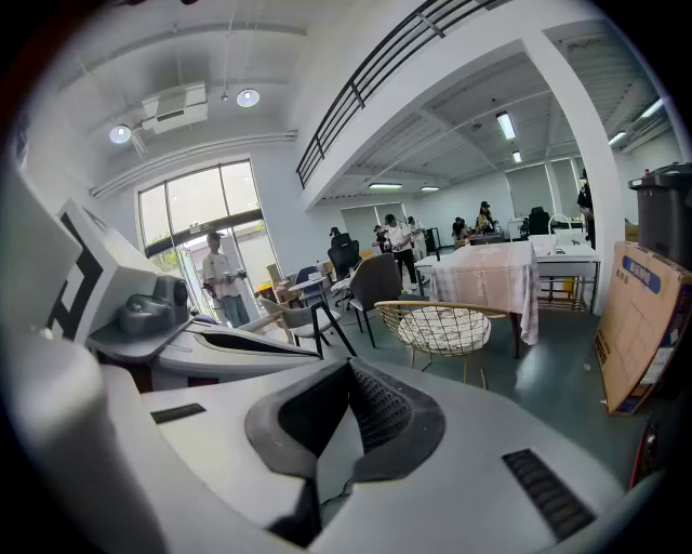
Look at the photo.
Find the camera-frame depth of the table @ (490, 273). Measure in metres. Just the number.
0.733
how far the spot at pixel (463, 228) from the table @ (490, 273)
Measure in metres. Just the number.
5.133
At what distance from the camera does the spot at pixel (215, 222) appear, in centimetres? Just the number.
348.7
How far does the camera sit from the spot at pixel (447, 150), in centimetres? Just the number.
281.0
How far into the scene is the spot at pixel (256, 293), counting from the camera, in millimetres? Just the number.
3845
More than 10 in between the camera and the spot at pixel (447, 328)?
Yes
